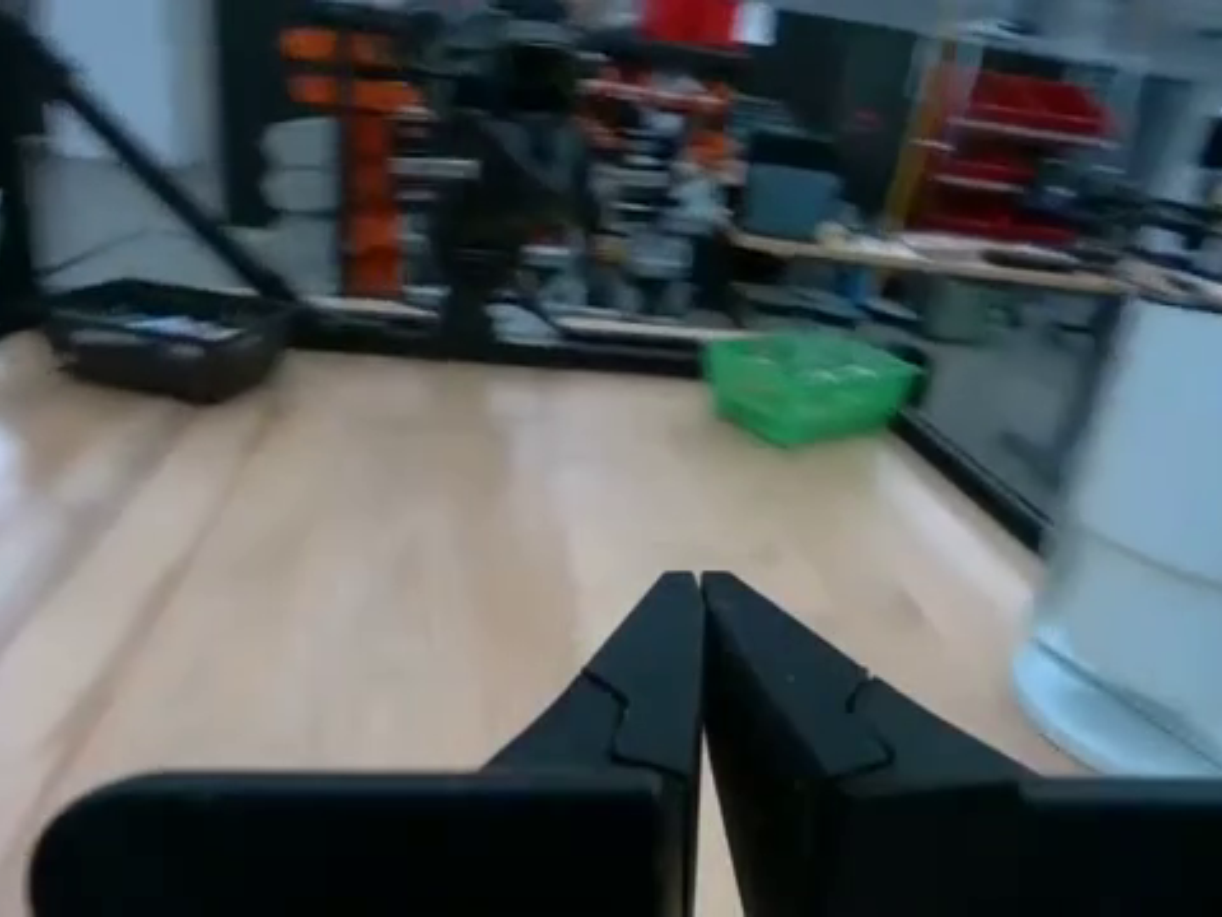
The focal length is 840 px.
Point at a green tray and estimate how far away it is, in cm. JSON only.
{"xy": [805, 385], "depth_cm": 61.8}
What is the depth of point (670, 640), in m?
0.083
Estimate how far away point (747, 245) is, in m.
2.185
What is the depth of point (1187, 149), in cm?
382.6
